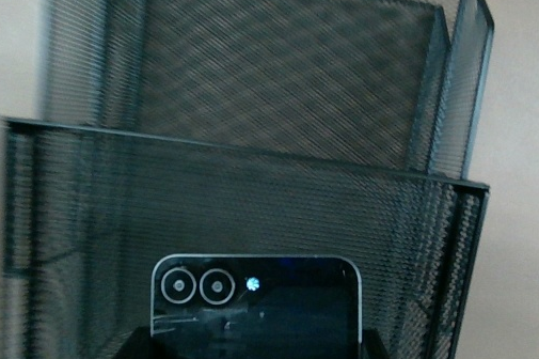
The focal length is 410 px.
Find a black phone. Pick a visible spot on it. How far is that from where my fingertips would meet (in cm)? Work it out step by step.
Where the fingertips would meet: pixel (260, 345), depth ≈ 16.4 cm
Black phone: pixel (257, 332), depth ≈ 14.3 cm
Ahead = object depth - fingertip depth = 14.3 - 16.4 = -2.1 cm
Right of the fingertips ≈ 0.0 cm
Down from the fingertips ≈ -1.2 cm
Total distance = sqrt(ahead^2 + right^2 + down^2) = sqrt((-2.1)^2 + 0.0^2 + (-1.2)^2) = 2.4 cm
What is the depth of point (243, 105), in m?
0.35
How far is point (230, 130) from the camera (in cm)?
35.4
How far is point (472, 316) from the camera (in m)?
0.37
